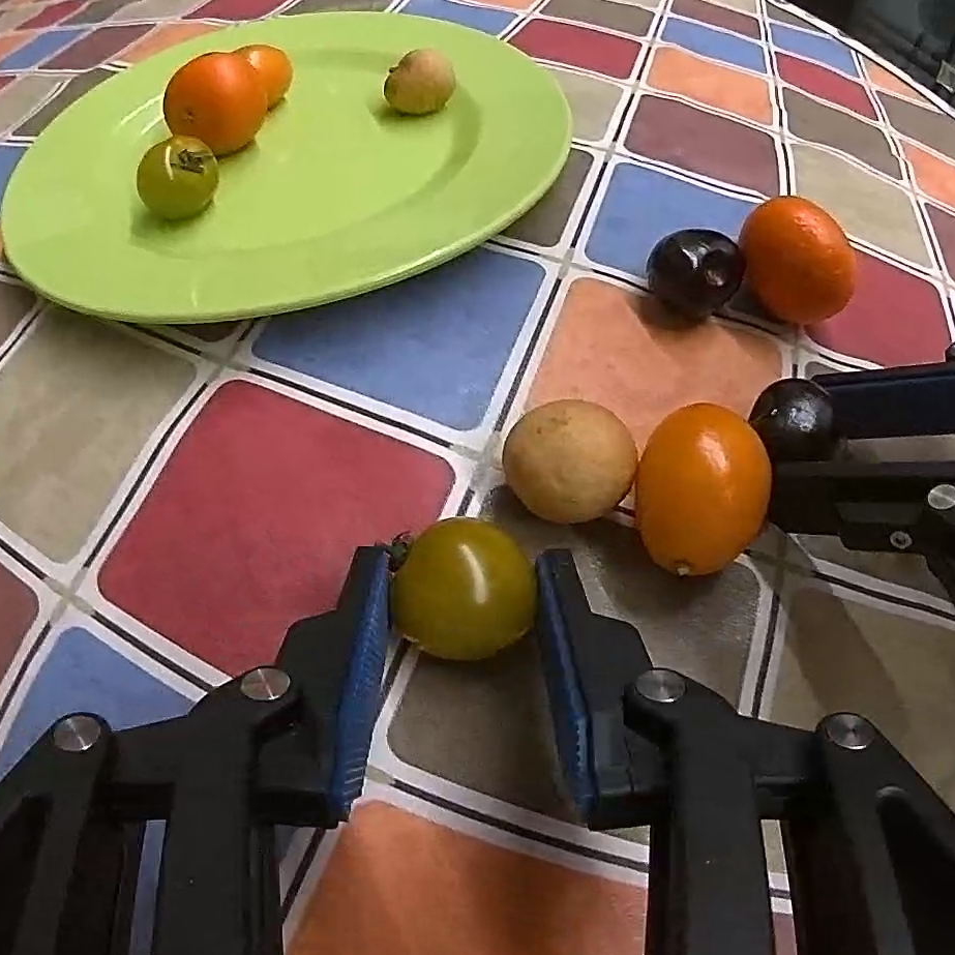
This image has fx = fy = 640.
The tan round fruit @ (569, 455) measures 2.8 centimeters across.
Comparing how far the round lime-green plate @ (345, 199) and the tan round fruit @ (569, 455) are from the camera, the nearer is the tan round fruit.
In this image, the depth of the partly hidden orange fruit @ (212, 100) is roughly 19.6 centimeters.
